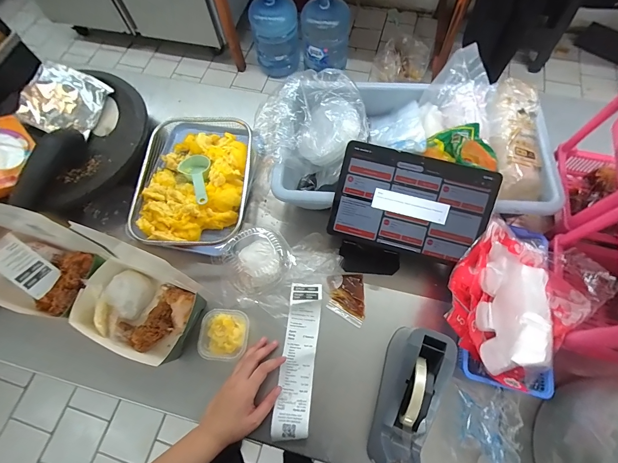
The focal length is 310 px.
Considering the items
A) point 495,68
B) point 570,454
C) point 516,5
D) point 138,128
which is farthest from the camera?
point 495,68

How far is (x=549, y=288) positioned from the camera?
1.607ft

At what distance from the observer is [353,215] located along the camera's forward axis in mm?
533

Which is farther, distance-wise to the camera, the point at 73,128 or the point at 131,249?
the point at 73,128

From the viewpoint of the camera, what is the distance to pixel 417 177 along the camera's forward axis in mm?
507

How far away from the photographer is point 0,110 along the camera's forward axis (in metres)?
0.772

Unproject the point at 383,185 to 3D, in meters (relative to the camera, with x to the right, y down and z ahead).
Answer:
(0.124, -0.077, 0.518)

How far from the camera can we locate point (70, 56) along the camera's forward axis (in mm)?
1917

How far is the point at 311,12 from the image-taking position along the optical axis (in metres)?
1.561

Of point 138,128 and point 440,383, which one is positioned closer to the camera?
point 440,383

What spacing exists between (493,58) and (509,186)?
1148 millimetres

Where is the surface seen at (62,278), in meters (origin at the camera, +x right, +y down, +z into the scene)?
(-0.450, 0.086, 0.565)

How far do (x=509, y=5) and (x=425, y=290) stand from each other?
1.264m

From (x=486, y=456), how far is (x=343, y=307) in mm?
287

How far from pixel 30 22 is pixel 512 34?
8.817 feet

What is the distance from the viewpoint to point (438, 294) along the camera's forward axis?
1.910 feet

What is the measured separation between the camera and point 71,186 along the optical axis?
62.1 centimetres

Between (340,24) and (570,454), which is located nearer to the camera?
(570,454)

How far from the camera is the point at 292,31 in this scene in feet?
5.459

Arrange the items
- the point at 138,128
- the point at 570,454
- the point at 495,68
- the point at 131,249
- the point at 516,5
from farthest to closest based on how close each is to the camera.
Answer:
the point at 495,68 → the point at 516,5 → the point at 138,128 → the point at 131,249 → the point at 570,454

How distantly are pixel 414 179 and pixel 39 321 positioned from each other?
890 mm

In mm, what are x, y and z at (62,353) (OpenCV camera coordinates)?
(-656, 326, 825)

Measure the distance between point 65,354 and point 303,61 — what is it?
1730 millimetres
